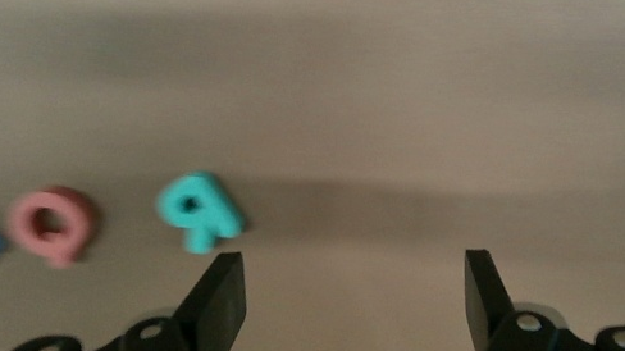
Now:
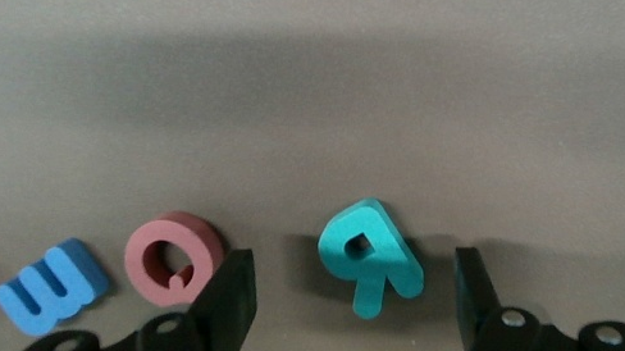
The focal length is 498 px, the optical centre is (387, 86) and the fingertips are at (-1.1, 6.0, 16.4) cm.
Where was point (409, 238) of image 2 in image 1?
[230, 197]
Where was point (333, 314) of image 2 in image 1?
[168, 249]
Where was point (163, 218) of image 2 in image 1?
[42, 190]
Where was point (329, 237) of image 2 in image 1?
[165, 198]
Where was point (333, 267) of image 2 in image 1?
[167, 218]
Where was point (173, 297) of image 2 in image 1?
[56, 249]
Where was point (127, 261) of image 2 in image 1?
[14, 225]
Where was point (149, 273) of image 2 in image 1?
[33, 232]
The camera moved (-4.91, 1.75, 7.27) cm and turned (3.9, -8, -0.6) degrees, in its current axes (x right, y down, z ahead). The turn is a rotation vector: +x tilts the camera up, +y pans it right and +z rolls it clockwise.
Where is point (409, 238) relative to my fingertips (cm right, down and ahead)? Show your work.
In image 1: (230, 197)
Lens distortion: small
With the camera's turn undone = (230, 197) rotated by (-3.9, 8, 0.6) degrees = (300, 228)
Disparity in x = 300 - 409 = -109 px
Pixels from centre = 300 - 387 = -87 px
Depth = (focal length × move right - pixels from centre × move ahead) / disparity = (498 × (-4.91) - (-87) × 7.27) / (-109) = (-2445.18 - (-632.49)) / (-109) = -1812.69 / (-109) = 16.6 cm
Right of the camera = (x - centre x) × depth / focal length = (409 - 387) × 16.6 / 498 = 0.7 cm
Down from the camera = (y - centre y) × depth / focal length = (238 - 86) × 16.6 / 498 = 5.1 cm
From the fingertips = (right, down, depth) - fingertips = (0.7, 5.1, 16.6) - (-1.1, 6.0, 16.4) = (1.8, -0.9, 0.2) cm
Between the fingers? yes
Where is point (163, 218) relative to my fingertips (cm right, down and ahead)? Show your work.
In image 1: (42, 190)
Lens distortion: small, but the parallax is too slight for a reliable depth
Depth ≈ 16.7 cm
Right of the camera = (x - centre x) × depth / focal length = (163 - 387) × 16.7 / 498 = -7.5 cm
Down from the camera = (y - centre y) × depth / focal length = (218 - 86) × 16.7 / 498 = 4.4 cm
From the fingertips = (right, down, depth) - fingertips = (-7.5, 4.4, 16.7) - (-1.1, 6.0, 16.4) = (-6.4, -1.6, 0.3) cm
Between the fingers? no
